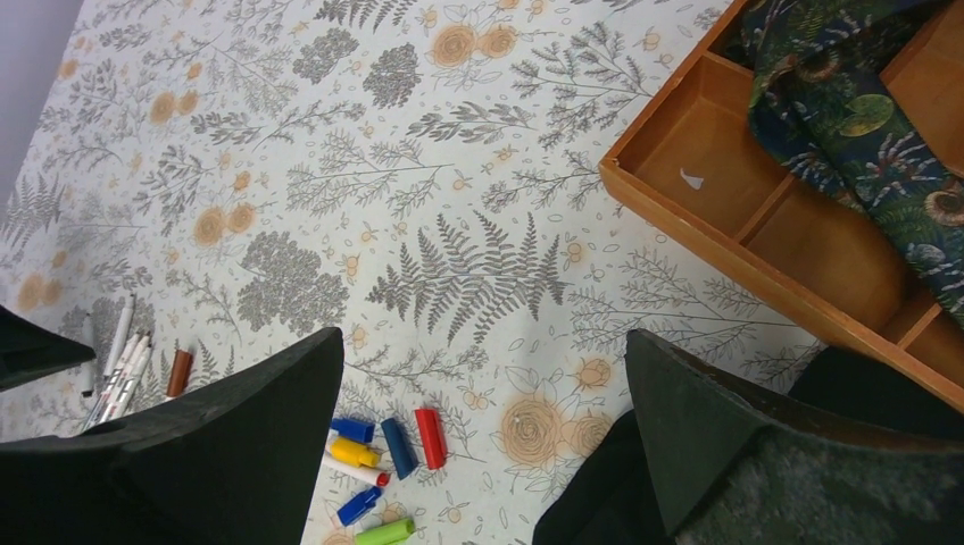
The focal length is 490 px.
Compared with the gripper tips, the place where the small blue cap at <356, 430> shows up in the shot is lower.
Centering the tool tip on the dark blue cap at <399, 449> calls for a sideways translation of 60 mm left.
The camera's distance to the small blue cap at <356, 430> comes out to 355 mm.
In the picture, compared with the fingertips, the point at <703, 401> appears lower.
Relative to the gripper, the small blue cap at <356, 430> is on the left.
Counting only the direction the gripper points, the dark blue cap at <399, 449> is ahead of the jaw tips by 43 mm.
